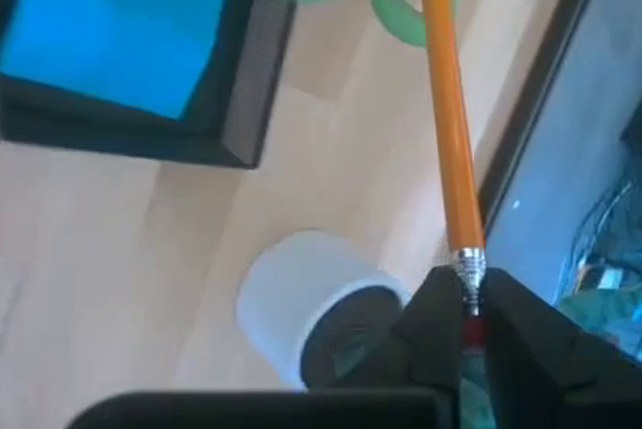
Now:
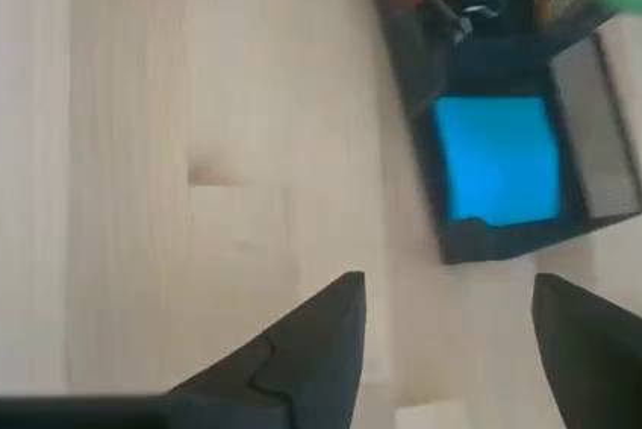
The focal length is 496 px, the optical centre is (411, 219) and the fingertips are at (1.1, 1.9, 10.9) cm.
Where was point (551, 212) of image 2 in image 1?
[177, 114]
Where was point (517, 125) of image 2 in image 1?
[181, 1]
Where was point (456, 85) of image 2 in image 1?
out of view
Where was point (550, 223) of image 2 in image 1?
[167, 123]
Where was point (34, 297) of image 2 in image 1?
out of view
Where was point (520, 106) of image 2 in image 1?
out of view
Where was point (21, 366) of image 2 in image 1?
out of view
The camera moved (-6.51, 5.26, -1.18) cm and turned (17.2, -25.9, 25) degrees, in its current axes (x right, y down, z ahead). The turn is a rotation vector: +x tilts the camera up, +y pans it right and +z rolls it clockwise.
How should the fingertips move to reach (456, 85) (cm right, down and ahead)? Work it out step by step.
Same point in image 1: out of view, so can't triangulate
Estimated depth ≈ 26.4 cm
Right of the camera = (x - centre x) * depth / focal length = (456 - 411) * 26.4 / 496 = 2.4 cm
Down from the camera = (y - centre y) * depth / focal length = (85 - 219) * 26.4 / 496 = -7.1 cm
Offset = (right, down, depth) - fingertips = (2.4, -7.1, 26.4) - (1.1, 1.9, 10.9) = (1.3, -9.0, 15.5) cm
Between the fingers? no
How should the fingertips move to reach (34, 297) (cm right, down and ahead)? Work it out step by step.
Same point in image 1: out of view, so can't triangulate
Estimated depth ≈ 19.5 cm
Right of the camera ≈ -15.1 cm
Down from the camera ≈ 3.1 cm
Offset = (right, down, depth) - fingertips = (-15.1, 3.1, 19.5) - (1.1, 1.9, 10.9) = (-16.2, 1.2, 8.6) cm
Between the fingers? no
